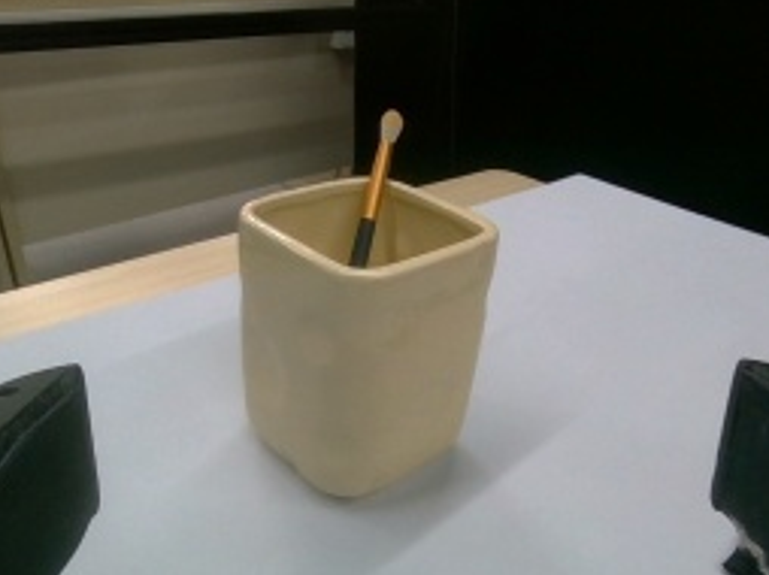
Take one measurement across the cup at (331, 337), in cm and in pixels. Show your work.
Physical span ≈ 9.8 cm
Edges: (243, 337), (482, 337)
Apparent span = 482 − 243 = 239 px
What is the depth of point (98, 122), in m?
1.400
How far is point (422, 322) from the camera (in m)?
0.232
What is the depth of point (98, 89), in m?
1.371
